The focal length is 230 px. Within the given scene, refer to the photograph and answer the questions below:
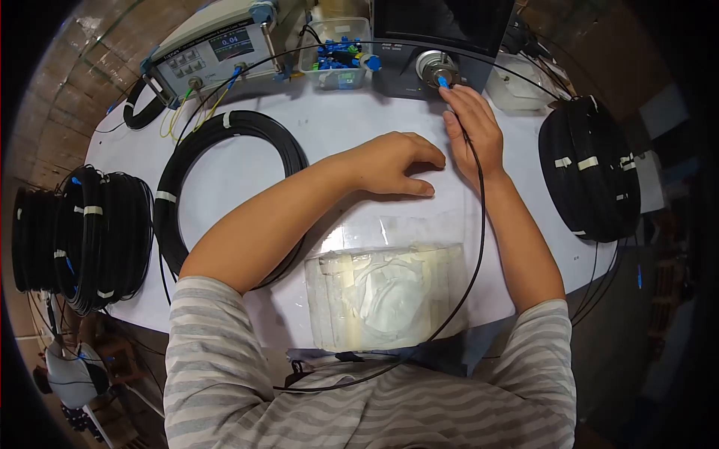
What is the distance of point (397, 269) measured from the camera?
0.290 meters

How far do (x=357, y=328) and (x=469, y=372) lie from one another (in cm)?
38.3

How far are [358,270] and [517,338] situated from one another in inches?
10.09

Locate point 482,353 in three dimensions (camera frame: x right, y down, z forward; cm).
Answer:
(31.7, 30.4, 43.6)

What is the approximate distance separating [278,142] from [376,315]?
0.938 ft

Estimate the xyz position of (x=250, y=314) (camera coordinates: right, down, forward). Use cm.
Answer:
(-16.6, 14.1, 33.2)

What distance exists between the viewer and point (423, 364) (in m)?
0.407

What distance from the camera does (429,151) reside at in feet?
0.943

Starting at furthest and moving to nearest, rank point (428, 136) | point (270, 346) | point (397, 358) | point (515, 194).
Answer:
point (397, 358) → point (428, 136) → point (270, 346) → point (515, 194)

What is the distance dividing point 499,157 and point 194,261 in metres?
0.432

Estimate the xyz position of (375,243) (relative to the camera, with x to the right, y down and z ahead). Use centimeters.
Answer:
(3.3, 2.2, 33.5)

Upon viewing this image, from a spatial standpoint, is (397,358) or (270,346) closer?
(270,346)

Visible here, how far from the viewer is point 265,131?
0.326 metres

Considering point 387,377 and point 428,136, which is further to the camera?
point 428,136

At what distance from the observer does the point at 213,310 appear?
19.3cm

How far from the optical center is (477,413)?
16.8 centimetres

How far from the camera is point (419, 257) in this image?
29.6 cm

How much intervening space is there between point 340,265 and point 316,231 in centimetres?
6.6

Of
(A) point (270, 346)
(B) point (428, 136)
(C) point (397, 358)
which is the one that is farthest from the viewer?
(C) point (397, 358)

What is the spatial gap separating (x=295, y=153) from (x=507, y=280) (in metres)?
0.386

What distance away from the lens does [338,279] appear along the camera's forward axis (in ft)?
0.992

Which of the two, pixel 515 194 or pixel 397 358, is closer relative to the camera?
pixel 515 194

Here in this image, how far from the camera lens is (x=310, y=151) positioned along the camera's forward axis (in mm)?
362
